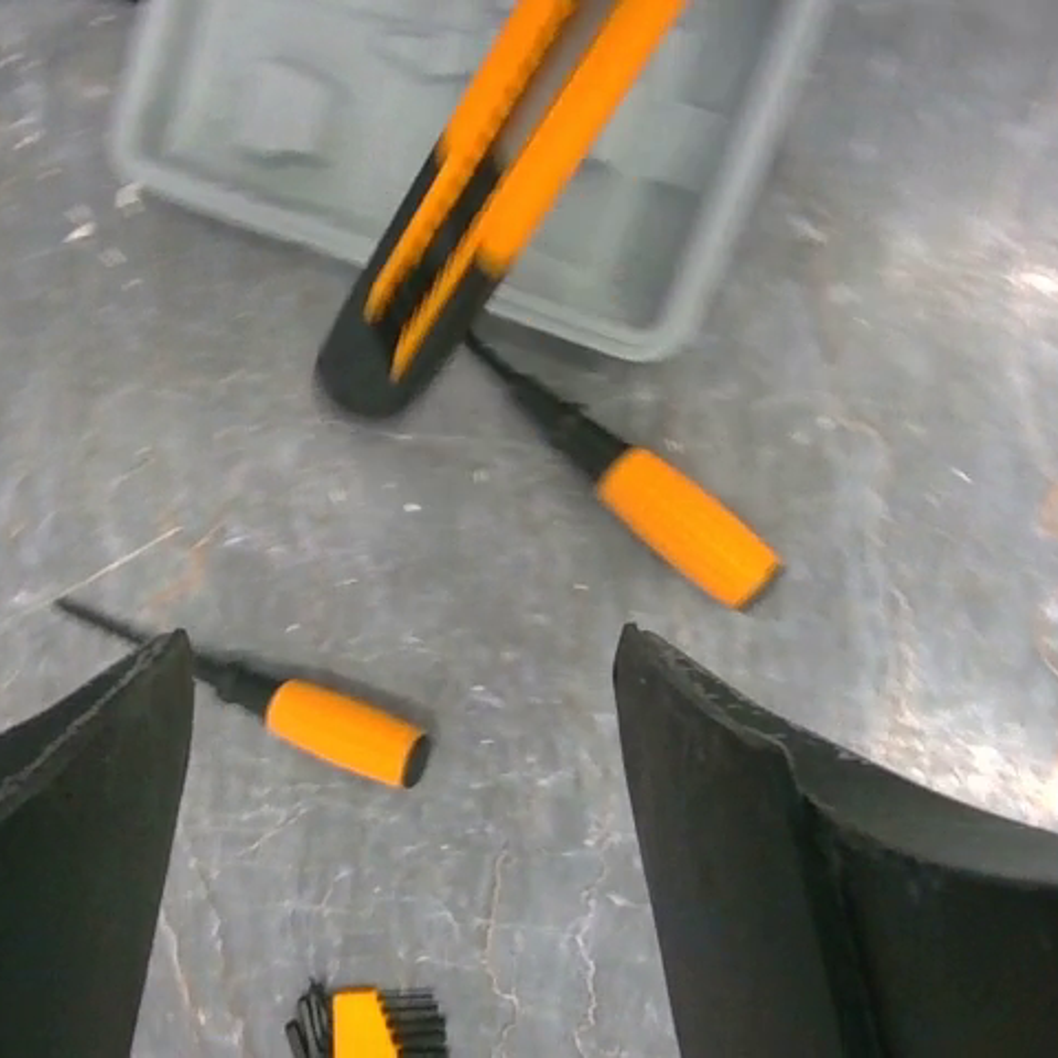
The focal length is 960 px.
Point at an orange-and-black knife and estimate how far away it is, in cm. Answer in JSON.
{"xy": [576, 45], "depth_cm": 18.0}
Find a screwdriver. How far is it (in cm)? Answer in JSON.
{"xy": [336, 726], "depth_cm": 31.4}
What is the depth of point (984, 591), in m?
0.264
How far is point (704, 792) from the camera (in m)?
0.104
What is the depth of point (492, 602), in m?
0.313
